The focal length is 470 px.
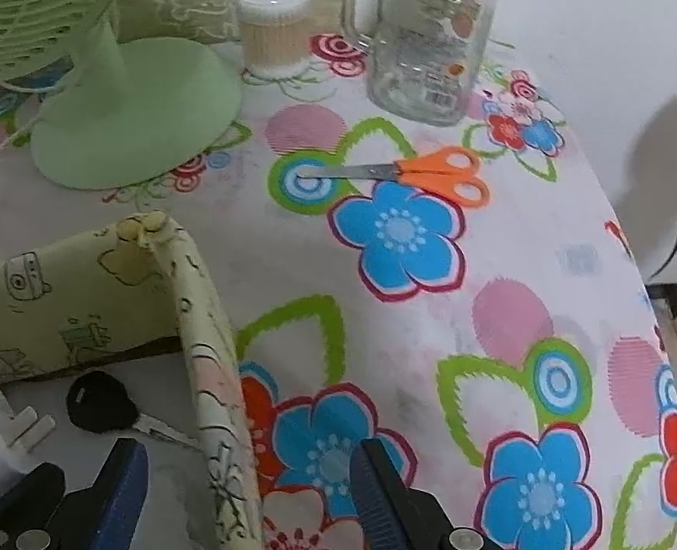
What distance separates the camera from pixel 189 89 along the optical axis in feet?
1.037

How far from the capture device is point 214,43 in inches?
15.59

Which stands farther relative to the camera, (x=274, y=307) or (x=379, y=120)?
(x=379, y=120)

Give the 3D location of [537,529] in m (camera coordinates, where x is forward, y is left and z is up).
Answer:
(0.201, -0.110, -0.125)

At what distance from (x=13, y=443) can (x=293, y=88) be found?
318mm

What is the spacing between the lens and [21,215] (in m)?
0.278

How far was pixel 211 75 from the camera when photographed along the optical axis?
12.91 inches

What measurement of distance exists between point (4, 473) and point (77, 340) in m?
0.088

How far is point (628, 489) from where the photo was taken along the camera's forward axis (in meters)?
0.213

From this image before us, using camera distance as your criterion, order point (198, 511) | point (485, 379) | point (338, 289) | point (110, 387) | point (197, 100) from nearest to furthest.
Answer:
point (198, 511)
point (110, 387)
point (485, 379)
point (338, 289)
point (197, 100)

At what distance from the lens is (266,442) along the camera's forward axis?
0.215 m

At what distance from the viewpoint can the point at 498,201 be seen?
0.304 metres

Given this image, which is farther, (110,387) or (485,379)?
(485,379)

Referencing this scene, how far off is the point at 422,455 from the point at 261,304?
0.386 feet

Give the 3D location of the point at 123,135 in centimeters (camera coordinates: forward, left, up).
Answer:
(29.5, 14.6, 10.2)

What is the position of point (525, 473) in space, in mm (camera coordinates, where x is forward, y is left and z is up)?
(216, -103, -99)

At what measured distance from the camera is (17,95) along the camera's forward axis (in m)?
0.353

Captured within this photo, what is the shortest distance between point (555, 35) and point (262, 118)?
0.352 metres

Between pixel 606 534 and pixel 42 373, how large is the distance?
1.080 ft

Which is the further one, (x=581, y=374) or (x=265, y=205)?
(x=265, y=205)

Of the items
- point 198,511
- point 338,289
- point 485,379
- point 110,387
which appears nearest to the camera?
point 198,511

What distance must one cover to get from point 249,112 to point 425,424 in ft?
0.820

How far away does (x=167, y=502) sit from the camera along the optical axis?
162 millimetres
